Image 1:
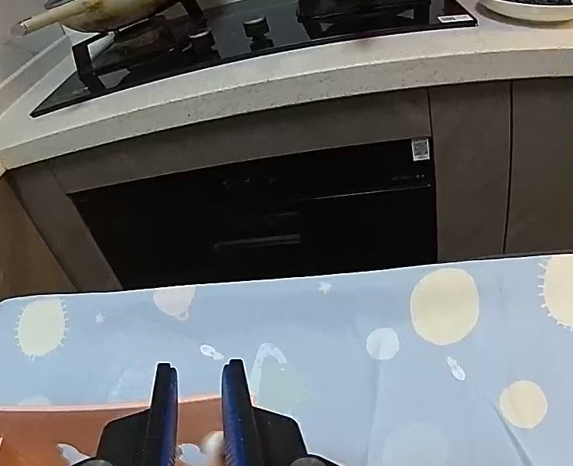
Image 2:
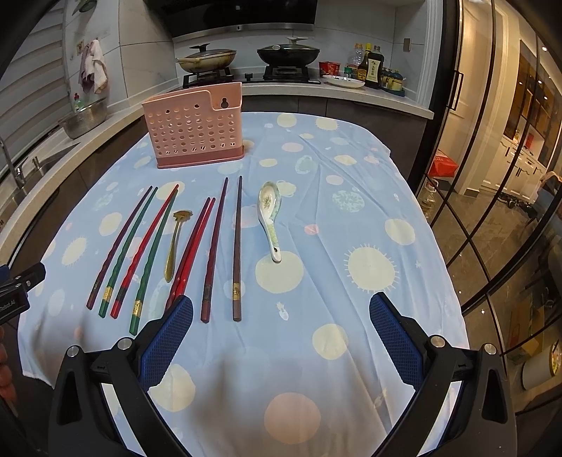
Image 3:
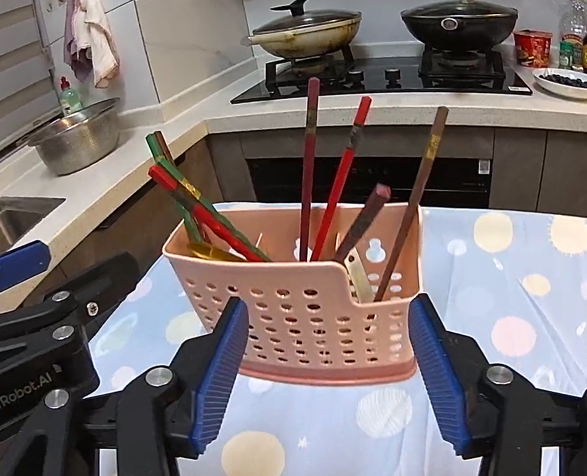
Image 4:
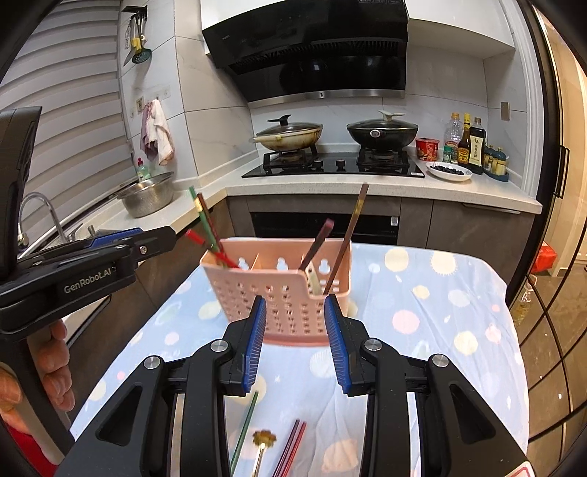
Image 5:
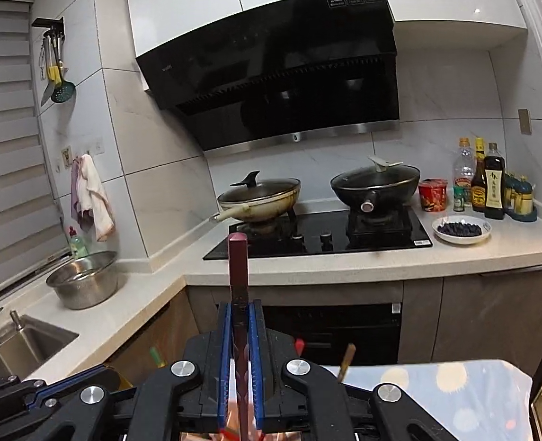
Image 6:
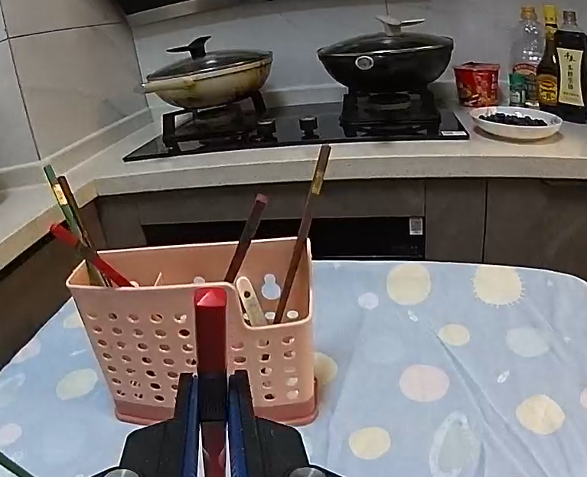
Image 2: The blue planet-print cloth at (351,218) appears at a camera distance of 11.5 inches.
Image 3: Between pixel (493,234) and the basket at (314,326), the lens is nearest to the basket at (314,326).
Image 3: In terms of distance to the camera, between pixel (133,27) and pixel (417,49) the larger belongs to pixel (417,49).
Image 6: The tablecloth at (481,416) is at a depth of 14.3 inches.
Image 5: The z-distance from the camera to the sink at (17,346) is 24.8 inches.
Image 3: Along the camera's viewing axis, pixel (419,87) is 30.1 inches out.
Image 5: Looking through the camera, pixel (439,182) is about 40.9 inches away.
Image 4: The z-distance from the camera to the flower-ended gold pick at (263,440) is 7.7 inches.
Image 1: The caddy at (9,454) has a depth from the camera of 6.9 inches.
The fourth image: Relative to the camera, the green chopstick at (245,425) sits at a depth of 8.4 inches.
